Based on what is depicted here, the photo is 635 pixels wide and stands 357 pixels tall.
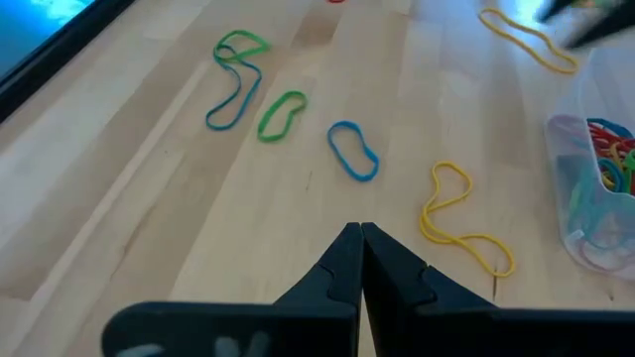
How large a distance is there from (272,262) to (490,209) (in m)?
0.194

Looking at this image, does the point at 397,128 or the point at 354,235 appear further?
the point at 397,128

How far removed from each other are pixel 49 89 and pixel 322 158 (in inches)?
12.07

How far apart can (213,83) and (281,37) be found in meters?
0.117

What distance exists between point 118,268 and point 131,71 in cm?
23.6

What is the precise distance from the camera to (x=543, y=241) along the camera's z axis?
0.267 m

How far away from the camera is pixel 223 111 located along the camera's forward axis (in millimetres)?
335

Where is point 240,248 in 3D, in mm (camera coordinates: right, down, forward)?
(-63, 52, 253)

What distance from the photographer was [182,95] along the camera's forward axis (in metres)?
0.345

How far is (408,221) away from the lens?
0.272 m

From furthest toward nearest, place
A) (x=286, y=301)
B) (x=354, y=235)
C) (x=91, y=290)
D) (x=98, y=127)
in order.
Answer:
(x=98, y=127) > (x=91, y=290) > (x=354, y=235) > (x=286, y=301)

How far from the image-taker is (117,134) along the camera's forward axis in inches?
12.31

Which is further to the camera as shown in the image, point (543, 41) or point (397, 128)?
point (543, 41)

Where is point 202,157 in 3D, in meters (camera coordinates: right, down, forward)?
(-0.110, -0.024, 0.301)

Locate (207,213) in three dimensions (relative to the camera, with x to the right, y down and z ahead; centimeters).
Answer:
(-9.4, 2.6, 26.9)

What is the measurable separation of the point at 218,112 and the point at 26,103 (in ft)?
0.654

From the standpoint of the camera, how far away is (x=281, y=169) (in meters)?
0.297

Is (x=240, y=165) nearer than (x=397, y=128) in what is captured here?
Yes

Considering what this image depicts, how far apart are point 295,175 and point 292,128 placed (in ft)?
0.188

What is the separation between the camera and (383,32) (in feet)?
1.402

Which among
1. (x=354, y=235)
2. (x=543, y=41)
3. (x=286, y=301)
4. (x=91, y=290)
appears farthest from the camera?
(x=543, y=41)

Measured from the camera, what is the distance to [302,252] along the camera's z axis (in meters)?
0.254

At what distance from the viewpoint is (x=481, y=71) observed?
390 millimetres
